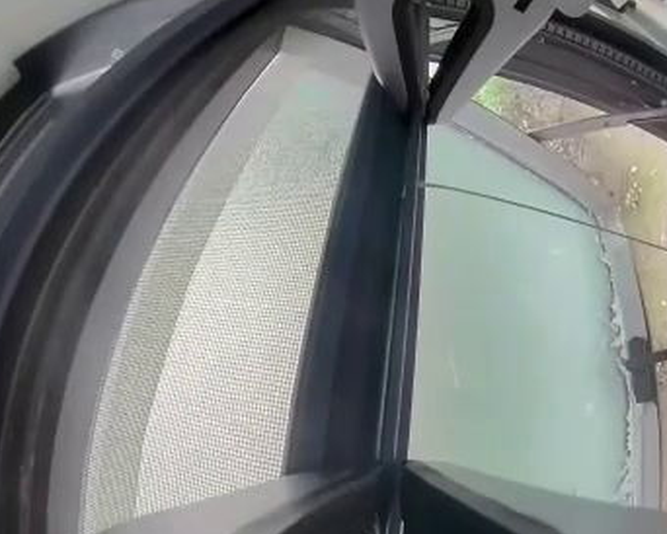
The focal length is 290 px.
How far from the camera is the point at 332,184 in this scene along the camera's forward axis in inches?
14.15

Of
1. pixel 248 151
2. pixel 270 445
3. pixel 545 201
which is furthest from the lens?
pixel 545 201

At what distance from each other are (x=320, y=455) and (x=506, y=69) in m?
0.594

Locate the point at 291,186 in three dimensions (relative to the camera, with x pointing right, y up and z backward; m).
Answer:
(-0.048, 0.092, -0.342)

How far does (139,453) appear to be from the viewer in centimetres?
19.0

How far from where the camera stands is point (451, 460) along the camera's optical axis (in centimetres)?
24.0

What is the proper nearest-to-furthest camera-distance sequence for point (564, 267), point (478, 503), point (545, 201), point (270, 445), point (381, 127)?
point (478, 503), point (381, 127), point (270, 445), point (564, 267), point (545, 201)

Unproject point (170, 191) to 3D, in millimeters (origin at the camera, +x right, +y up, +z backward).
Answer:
(-159, 76, -282)

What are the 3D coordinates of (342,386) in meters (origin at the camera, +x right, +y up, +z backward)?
(0.002, -0.045, -0.104)

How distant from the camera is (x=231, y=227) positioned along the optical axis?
11.82 inches

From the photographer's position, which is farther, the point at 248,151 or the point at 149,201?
the point at 248,151

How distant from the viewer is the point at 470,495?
2.41 inches

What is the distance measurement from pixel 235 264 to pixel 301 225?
8.1 centimetres

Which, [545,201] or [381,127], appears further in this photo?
[545,201]

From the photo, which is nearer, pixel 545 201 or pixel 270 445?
pixel 270 445

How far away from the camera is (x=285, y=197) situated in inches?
13.14

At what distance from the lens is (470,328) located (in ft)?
1.032

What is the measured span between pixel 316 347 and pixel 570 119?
0.639 metres

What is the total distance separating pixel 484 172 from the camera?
46.5 centimetres

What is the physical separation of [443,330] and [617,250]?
1.718 ft

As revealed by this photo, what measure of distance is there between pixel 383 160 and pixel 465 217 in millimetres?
293

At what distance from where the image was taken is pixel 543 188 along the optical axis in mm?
512

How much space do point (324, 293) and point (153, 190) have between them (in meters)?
0.215
